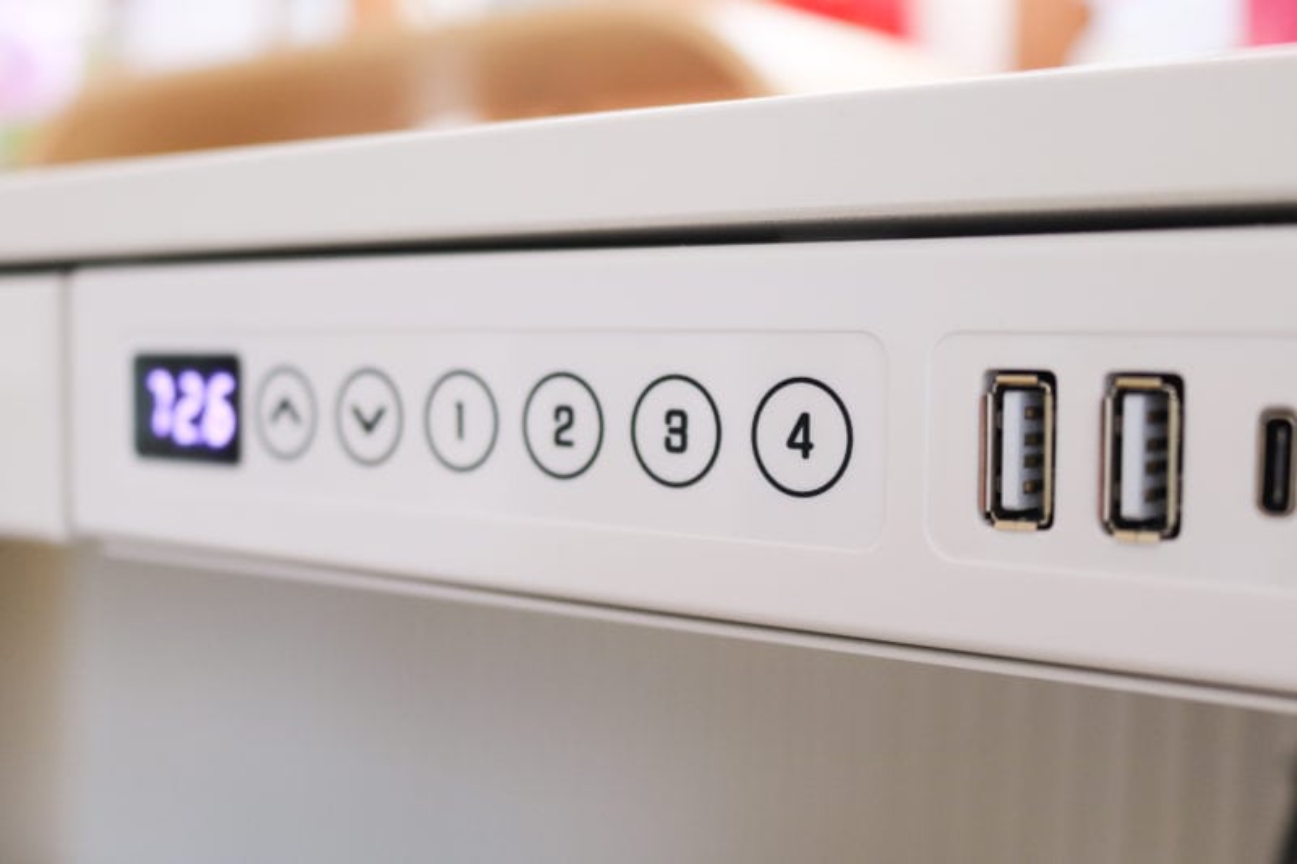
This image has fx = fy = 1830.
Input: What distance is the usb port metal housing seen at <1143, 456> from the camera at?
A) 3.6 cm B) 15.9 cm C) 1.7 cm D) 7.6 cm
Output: B
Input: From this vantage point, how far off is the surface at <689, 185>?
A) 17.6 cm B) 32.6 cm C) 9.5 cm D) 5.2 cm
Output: A
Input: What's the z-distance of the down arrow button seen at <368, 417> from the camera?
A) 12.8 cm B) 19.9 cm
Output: B
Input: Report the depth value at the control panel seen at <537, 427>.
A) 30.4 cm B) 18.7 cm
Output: B
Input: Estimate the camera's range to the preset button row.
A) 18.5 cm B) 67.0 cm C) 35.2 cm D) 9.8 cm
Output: A
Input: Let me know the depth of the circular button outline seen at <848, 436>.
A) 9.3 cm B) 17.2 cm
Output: B
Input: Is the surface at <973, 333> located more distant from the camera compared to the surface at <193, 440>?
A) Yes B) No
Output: B
